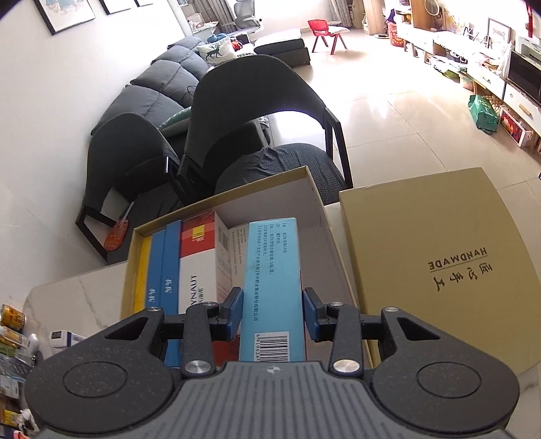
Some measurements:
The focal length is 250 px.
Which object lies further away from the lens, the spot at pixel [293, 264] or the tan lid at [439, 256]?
the tan lid at [439, 256]
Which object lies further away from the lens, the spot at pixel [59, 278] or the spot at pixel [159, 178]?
the spot at pixel [159, 178]
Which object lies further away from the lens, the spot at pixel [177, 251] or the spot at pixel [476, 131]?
the spot at pixel [476, 131]
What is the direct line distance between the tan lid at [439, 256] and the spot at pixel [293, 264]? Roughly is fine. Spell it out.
two hundred two millimetres
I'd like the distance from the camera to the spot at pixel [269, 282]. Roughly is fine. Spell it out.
one hundred thirty-eight millimetres
